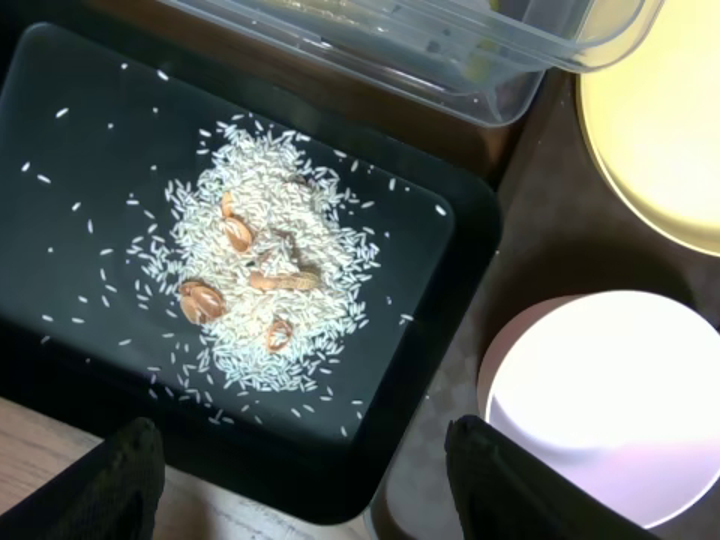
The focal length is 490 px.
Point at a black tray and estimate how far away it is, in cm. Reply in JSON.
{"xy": [285, 462], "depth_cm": 27.6}
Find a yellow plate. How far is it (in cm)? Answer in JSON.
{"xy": [678, 107], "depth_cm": 25.2}
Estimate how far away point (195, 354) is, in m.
0.272
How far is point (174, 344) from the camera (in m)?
0.271
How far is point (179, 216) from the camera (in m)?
0.262
